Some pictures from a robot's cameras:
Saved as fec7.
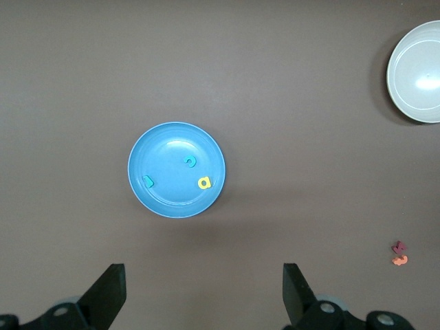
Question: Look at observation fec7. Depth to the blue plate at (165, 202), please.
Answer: About 0.567 meters from the camera.

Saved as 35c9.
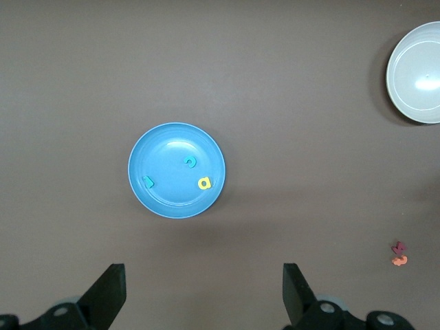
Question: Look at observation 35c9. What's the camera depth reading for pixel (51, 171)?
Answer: Estimated at 0.565 meters.

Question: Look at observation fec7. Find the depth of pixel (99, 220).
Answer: I'd say 0.578 meters.

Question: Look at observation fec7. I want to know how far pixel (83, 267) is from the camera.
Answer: Roughly 0.591 meters.

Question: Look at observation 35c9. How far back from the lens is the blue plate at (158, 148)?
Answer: The blue plate at (158, 148) sits about 0.557 meters away.

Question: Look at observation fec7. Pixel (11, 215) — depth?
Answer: About 0.574 meters from the camera.

